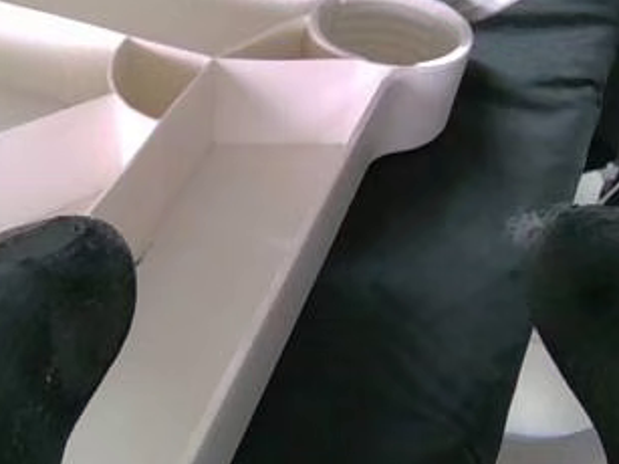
Prompt: Find the depth of the empty corner socket seen at x=384, y=33. (Unit: meters) A rough figure will do. Leave out the unit.
Response: 0.33

Prompt: The spot at x=204, y=168 — depth? (Unit: meters) A rough figure will do. Leave out the unit.
Response: 0.27

Prompt: Is the spot at x=589, y=15 at less than 0.7 m from the camera? Write 1 for yes and 0 for no.
Response: 1

Prompt: What is the depth value of the spot at x=378, y=442? (Unit: meters) A rough figure will do. Leave out the unit.
Response: 0.22

Prompt: the depth at the spot at x=517, y=87? (Unit: meters) A rough figure will do. Leave out the unit.
Response: 0.34

